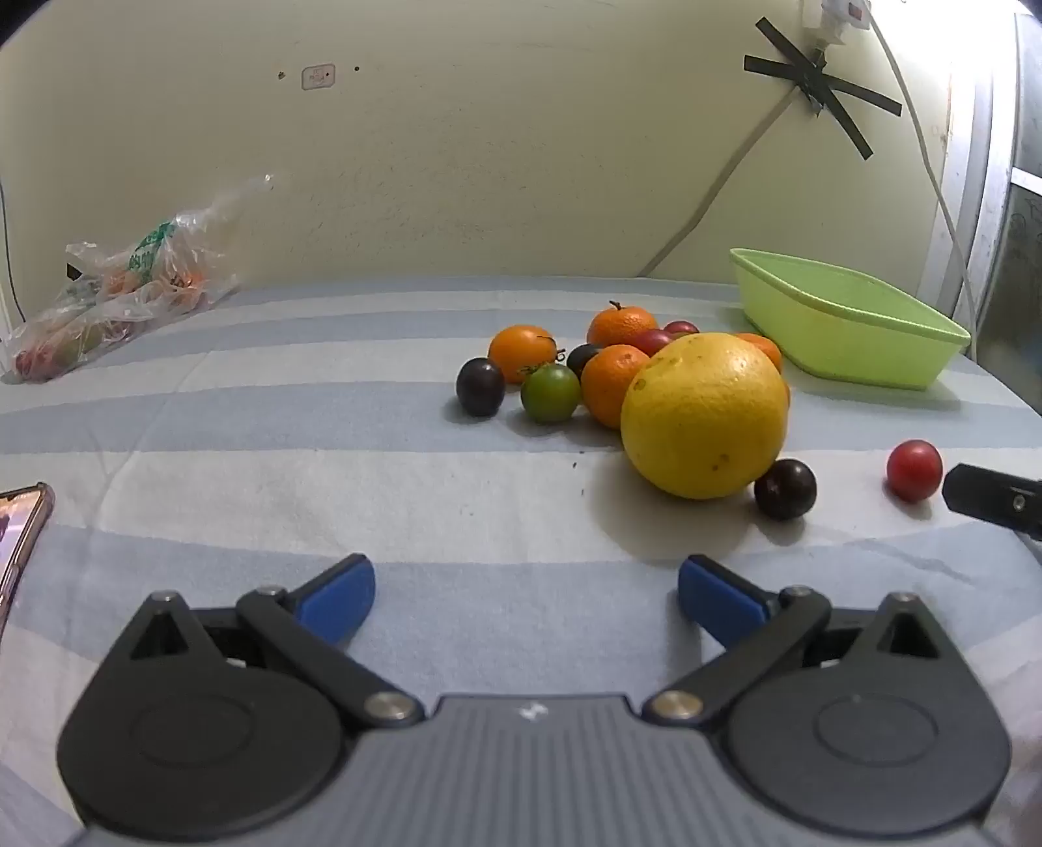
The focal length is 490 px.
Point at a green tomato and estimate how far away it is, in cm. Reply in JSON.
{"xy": [551, 392], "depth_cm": 22.0}
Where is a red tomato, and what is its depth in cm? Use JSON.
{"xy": [913, 466], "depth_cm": 17.7}
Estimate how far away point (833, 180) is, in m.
0.423
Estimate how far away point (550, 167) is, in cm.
41.4
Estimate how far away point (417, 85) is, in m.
0.350
